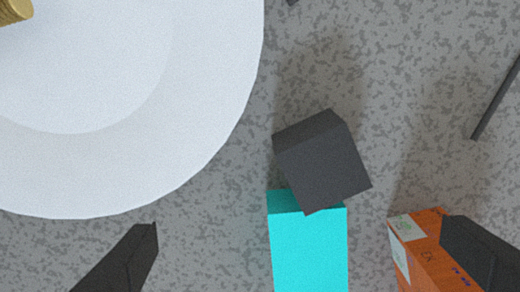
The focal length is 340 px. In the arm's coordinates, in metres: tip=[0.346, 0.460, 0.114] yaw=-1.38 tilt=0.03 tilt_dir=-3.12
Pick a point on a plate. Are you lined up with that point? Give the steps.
Plate: at (119, 100)
Spot straight below the gripper: (283, 164)
Offset right in the image ≈ -0.085 m
Offset up in the image ≈ 0.027 m
Image right, in the arm's axes = (cos(yaw), sin(yaw)) = (cos(-1.38), sin(-1.38)) = (0.190, -0.982)
Image up, in the arm's axes = (-sin(yaw), cos(yaw)) = (0.982, 0.190)
Move = offset right · image right + offset up · image up = -0.085 · (0.190, -0.982) + 0.027 · (0.982, 0.190) = (0.010, 0.089) m
New position = tip + move = (0.346, 0.460) + (0.010, 0.089) = (0.356, 0.549) m
Length of the move = √(0.010² + 0.089²) = 0.090 m
Lined up (within 0.02 m)? 0.090 ≥ 0.02, so no
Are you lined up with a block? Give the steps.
Block: at (320, 161)
Spot straight below the gripper: (283, 164)
Offset right in the image ≈ 0.017 m
Offset up in the image ≈ 0.001 m
Image right, in the arm's axes = (cos(yaw), sin(yaw)) = (cos(-1.38), sin(-1.38)) = (0.190, -0.982)
Image up, in the arm's axes = (-sin(yaw), cos(yaw)) = (0.982, 0.190)
Move = offset right · image right + offset up · image up = 0.017 · (0.190, -0.982) + 0.001 · (0.982, 0.190) = (0.004, -0.017) m
New position = tip + move = (0.346, 0.460) + (0.004, -0.017) = (0.350, 0.443) m
Length of the move = √(0.004² + (-0.017)²) = 0.017 m
Lined up (within 0.02 m)? 0.017 < 0.02, so yes
